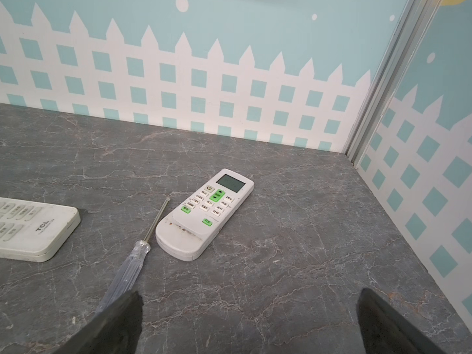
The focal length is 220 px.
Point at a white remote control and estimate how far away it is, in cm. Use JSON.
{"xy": [190, 226], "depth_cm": 24.2}
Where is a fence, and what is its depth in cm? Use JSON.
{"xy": [72, 72], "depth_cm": 42.5}
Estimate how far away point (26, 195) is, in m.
0.261
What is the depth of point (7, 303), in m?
0.176
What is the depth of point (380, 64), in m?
0.429
